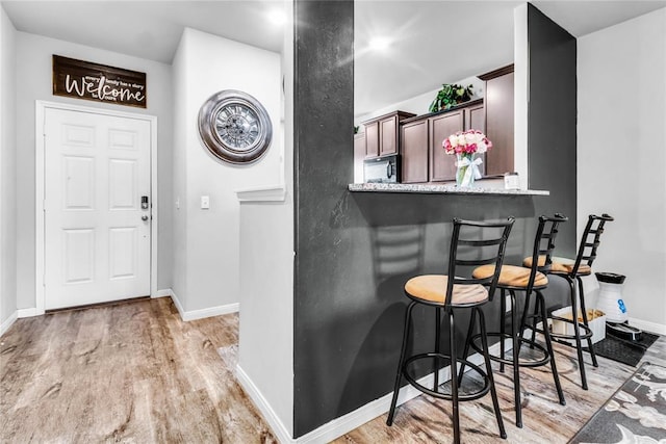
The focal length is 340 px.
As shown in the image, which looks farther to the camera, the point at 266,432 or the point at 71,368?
the point at 71,368

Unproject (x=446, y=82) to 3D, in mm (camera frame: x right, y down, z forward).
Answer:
(1498, -1833, 4422)

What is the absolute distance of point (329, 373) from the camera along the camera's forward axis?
4.83 ft

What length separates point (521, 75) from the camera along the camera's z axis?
8.81ft

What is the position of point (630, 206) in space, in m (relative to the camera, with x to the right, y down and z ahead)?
(2.58, -0.14, 2.92)

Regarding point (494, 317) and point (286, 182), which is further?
point (494, 317)

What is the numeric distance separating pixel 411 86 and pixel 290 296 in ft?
13.3

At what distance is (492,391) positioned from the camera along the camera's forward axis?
4.75ft

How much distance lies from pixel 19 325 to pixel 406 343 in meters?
3.34

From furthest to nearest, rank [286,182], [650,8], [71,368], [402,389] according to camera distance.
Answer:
[650,8] > [71,368] > [402,389] > [286,182]

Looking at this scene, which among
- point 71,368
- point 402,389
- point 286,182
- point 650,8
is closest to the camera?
point 286,182

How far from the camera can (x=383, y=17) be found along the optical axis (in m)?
2.90

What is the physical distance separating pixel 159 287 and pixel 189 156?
164 cm

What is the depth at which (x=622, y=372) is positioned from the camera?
2.08m

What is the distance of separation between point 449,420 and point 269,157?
2.75 meters

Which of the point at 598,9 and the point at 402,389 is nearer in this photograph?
the point at 402,389

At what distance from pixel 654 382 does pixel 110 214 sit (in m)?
4.58

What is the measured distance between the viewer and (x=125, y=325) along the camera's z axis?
9.41ft

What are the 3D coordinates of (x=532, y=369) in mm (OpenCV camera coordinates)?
(1249, 926, 2107)

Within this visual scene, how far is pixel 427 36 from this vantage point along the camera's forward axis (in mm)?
3223

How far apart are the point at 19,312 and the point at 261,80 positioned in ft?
10.3

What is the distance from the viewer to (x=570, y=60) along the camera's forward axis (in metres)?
3.14

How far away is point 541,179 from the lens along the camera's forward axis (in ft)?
9.21
